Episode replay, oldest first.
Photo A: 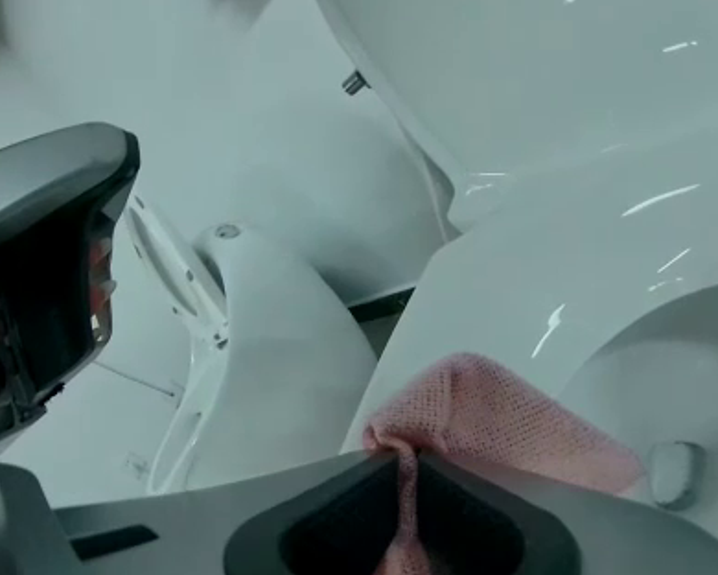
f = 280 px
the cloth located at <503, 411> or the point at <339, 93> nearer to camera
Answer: That's the cloth located at <503, 411>.
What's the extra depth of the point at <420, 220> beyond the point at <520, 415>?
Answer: That's about 58.1 centimeters.
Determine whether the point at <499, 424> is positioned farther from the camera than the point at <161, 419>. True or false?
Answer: false
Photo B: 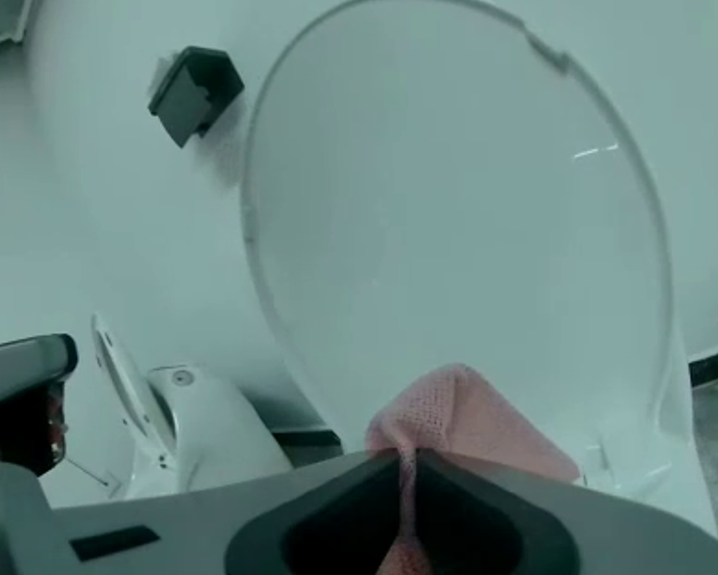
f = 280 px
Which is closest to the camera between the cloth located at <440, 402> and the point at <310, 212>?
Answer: The cloth located at <440, 402> is the nearer one.
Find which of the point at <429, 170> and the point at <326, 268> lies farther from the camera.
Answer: The point at <326, 268> is farther.
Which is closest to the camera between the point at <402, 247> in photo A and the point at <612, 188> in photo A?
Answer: The point at <612, 188> in photo A is closest.
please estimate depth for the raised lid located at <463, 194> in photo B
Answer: 18.8 centimeters, roughly.
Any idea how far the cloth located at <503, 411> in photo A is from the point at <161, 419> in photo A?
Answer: I get 136.6 centimeters.
